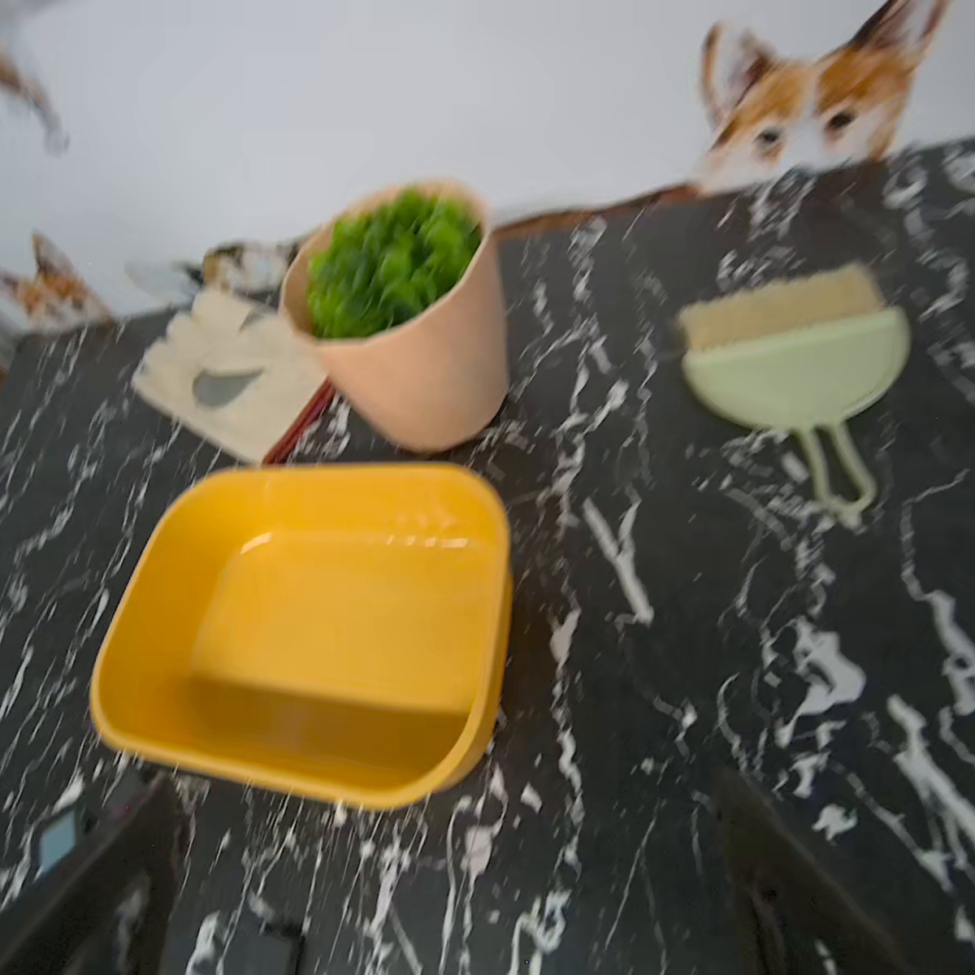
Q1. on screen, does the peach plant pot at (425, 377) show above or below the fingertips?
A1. above

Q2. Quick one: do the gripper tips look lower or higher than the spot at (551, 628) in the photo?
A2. lower

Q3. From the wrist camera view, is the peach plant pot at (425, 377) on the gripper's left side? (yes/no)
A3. yes

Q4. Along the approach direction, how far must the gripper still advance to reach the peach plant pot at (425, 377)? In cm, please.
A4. about 25.2cm

